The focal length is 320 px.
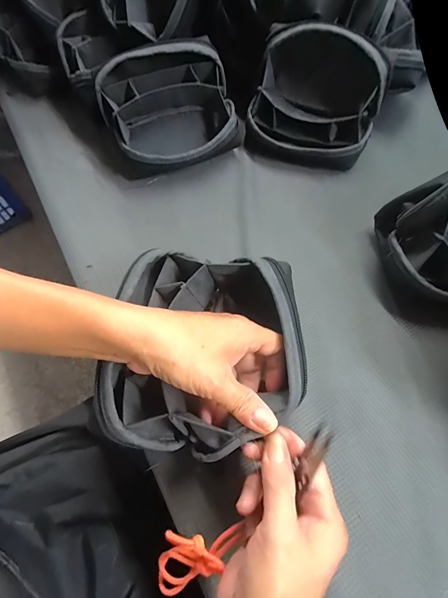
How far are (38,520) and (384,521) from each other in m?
0.347

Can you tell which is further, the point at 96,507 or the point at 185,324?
the point at 96,507

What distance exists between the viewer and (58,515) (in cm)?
35.0

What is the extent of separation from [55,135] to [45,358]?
3.066ft

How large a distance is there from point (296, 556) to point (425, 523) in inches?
6.00

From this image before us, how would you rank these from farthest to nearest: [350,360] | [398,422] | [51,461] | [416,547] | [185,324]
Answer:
[51,461] > [350,360] > [398,422] > [416,547] > [185,324]

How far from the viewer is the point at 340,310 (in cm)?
37.3

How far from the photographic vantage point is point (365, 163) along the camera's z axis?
1.495ft

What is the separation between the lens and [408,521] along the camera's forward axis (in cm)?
25.5

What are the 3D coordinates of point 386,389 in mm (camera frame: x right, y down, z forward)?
(161, 90, 318)

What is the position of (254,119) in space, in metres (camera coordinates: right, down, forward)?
(0.043, -0.252, 0.450)

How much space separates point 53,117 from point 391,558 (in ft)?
2.337

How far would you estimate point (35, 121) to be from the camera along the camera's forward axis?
0.532 m

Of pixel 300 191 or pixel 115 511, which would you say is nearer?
pixel 115 511

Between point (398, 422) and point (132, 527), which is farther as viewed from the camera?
point (132, 527)

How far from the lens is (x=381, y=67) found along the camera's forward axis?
14.88 inches

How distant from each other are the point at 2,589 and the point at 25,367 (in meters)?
1.035

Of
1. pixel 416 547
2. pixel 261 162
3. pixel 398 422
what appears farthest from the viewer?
pixel 261 162

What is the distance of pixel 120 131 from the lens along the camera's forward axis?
404 millimetres

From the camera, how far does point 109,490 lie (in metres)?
0.368

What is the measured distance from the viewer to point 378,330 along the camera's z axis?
35.5 cm

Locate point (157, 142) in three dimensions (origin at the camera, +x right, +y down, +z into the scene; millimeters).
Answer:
(-96, -227, 467)

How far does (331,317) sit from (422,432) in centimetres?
13.8
